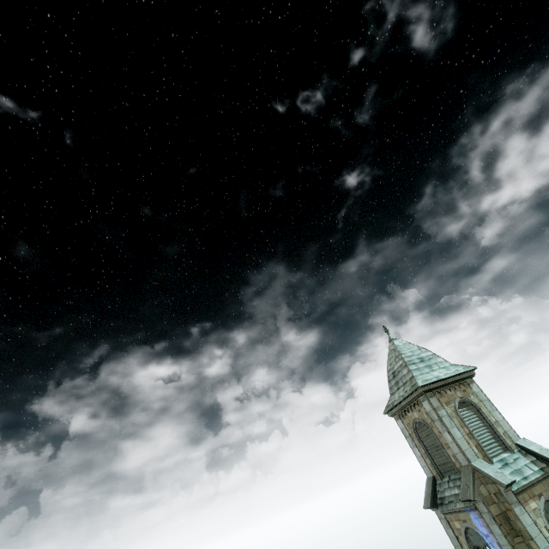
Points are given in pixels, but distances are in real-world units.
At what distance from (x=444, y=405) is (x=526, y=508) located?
19.4ft

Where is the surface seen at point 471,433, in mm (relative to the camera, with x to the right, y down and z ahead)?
(13089, 10579, 18250)

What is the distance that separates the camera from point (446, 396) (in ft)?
65.4

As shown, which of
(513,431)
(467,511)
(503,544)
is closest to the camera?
(503,544)

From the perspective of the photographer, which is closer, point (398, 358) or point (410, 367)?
point (410, 367)

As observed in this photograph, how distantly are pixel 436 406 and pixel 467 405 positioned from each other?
2657 mm

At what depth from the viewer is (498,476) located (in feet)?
51.7

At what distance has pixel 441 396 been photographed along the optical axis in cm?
1988

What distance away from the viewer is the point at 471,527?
54.6ft

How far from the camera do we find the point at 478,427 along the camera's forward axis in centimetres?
1873

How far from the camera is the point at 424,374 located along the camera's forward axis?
836 inches

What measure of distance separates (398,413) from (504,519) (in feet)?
26.3

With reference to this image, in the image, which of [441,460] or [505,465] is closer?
[505,465]

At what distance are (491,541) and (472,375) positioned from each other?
9.80 meters

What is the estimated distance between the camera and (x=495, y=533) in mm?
15289

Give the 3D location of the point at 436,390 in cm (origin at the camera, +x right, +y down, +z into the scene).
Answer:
(1184, 851, 2009)

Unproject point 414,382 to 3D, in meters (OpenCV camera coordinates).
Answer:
(10.51, 8.07, 20.58)

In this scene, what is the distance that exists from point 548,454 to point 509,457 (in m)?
2.12

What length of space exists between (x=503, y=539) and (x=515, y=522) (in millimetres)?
1130

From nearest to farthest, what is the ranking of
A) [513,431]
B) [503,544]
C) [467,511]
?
[503,544] → [467,511] → [513,431]

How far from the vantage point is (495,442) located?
18.3 meters

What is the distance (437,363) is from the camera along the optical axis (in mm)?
22438

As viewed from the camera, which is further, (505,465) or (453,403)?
(453,403)
